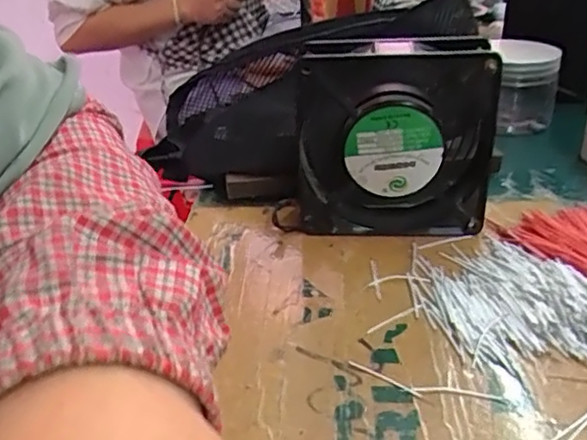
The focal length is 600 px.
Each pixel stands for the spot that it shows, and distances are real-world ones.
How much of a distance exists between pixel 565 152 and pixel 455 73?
19.7 cm

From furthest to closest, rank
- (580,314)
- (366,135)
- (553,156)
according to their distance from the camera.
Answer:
(553,156), (366,135), (580,314)

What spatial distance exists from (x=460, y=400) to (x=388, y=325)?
0.06m

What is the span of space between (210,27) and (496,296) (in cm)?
101.9

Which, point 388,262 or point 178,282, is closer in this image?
point 178,282

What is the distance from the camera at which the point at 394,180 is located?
1.244 feet

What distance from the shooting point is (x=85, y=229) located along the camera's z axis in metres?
0.21

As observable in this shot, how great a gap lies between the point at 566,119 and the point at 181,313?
464mm

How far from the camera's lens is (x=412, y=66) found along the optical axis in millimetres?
363

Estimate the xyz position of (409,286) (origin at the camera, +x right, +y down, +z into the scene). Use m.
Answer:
(0.068, 0.039, 0.351)

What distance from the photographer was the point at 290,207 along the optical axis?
1.392 feet

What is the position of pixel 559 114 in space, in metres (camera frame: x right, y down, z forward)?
(0.243, -0.096, 0.550)

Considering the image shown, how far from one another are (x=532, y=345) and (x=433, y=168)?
122 millimetres

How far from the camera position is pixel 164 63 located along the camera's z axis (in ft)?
3.88

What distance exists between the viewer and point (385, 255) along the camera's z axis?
0.38 m

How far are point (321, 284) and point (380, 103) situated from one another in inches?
4.54

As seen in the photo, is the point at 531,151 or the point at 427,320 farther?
the point at 531,151

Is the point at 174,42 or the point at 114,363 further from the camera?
the point at 174,42

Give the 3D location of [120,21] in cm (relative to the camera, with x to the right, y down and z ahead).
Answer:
(-34.7, -40.0, 120.7)

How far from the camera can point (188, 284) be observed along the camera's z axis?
0.679ft

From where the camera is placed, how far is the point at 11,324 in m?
0.17

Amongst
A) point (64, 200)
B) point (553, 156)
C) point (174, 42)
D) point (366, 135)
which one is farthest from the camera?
point (174, 42)

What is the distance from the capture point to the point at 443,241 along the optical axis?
1.267 ft
